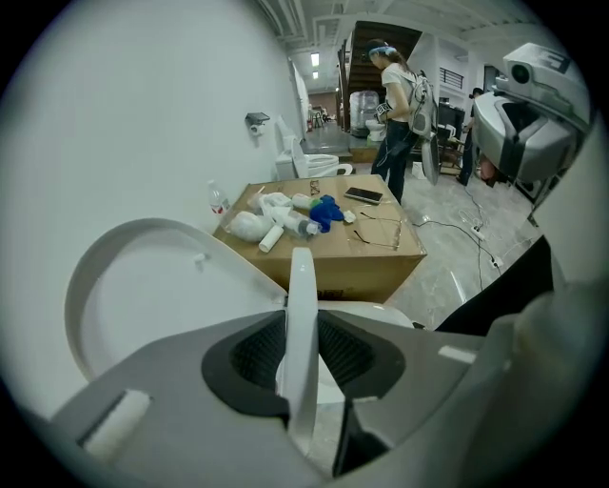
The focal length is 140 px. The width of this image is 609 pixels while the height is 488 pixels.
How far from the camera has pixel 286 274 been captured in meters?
0.481

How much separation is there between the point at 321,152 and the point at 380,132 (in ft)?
4.769

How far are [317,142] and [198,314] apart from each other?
390.6 centimetres

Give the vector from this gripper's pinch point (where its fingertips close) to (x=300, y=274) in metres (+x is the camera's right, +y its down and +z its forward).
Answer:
(-0.008, -0.021, 0.019)

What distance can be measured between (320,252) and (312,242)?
0.050 meters

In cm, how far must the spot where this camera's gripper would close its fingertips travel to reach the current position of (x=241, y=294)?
31.2

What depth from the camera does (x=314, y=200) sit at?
1.795ft

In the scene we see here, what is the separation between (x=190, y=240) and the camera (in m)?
0.236

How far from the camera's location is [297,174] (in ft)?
3.276

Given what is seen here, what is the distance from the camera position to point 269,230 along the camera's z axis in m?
0.490

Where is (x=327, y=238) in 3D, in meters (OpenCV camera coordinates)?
(0.090, -0.005, 0.464)

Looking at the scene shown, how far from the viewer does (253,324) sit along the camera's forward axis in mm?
81

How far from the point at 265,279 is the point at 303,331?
1.117 ft

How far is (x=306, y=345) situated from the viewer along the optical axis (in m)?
0.099

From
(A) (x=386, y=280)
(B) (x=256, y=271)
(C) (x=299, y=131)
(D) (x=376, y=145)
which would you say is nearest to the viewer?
(B) (x=256, y=271)

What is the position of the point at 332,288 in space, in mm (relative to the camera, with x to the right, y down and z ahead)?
(121, 182, 518)

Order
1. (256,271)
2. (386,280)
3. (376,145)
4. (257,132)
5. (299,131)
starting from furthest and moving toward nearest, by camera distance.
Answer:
(299,131) > (376,145) > (257,132) > (386,280) > (256,271)

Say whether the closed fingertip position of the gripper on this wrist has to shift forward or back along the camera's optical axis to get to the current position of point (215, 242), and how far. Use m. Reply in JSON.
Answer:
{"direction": "forward", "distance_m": 0.165}

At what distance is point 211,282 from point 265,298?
22.4cm

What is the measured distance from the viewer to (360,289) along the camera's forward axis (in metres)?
0.508

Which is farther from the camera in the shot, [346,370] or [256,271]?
[256,271]

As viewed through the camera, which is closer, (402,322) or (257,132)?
(402,322)

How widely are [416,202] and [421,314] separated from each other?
142.5cm

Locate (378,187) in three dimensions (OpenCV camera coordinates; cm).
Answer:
(38.3, -26.2, 63.0)

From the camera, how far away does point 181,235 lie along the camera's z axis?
21.7 centimetres

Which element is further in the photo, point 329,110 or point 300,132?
point 329,110

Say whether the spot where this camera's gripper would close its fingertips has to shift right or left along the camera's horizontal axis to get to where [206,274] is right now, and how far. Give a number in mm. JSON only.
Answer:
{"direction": "left", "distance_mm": 209}
